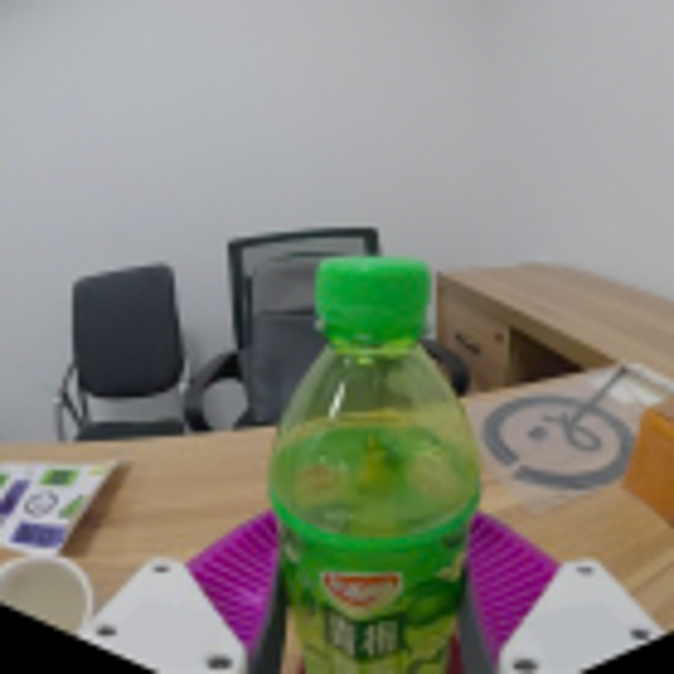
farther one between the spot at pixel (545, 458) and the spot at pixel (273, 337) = spot at pixel (273, 337)
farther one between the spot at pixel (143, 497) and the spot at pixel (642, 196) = spot at pixel (642, 196)
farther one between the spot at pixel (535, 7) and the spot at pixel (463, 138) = spot at pixel (463, 138)
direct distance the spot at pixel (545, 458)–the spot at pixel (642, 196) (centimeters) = 92.0
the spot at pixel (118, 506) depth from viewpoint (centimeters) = 31.0
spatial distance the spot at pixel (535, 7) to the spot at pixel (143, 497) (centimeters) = 170.1
